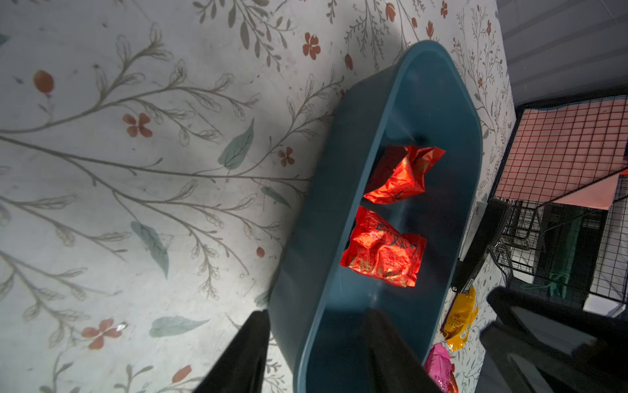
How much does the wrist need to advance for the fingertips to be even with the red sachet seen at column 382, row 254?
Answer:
roughly 91 millimeters
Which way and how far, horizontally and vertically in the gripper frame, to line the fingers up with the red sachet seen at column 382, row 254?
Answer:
right by 62 millimeters / down by 44 millimeters
